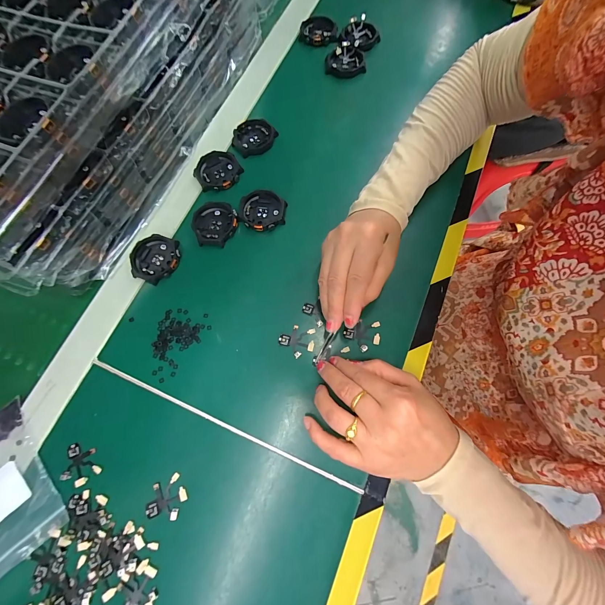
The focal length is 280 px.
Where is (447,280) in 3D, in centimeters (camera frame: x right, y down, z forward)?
(15.2, -2.3, 29.2)

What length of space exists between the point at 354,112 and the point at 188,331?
0.549m

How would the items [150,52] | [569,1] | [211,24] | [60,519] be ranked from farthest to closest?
[211,24] → [150,52] → [60,519] → [569,1]

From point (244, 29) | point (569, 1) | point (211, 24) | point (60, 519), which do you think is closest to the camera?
point (569, 1)

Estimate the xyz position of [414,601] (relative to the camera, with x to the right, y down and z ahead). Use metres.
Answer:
(0.330, 0.886, 0.822)

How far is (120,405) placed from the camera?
0.265m

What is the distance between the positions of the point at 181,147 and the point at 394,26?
0.461 meters

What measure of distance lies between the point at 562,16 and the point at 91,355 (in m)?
0.484

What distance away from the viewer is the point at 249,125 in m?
0.357

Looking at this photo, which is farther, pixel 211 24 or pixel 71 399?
pixel 211 24

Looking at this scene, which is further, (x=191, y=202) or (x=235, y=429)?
(x=191, y=202)

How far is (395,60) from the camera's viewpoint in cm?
52.5

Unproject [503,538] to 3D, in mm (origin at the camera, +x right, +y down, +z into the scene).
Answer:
(151, 177, 208)

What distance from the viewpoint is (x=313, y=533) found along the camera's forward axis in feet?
0.750

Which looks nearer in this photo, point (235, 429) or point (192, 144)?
point (235, 429)

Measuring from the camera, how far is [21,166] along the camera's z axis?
0.230 meters

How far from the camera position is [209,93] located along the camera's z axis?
353mm

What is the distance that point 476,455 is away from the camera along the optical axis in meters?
0.219

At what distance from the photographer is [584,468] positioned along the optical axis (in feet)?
0.617

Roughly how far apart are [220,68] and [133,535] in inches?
20.02

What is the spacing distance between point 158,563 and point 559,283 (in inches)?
15.17

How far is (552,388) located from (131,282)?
382 millimetres

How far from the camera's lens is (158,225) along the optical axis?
32.2 cm
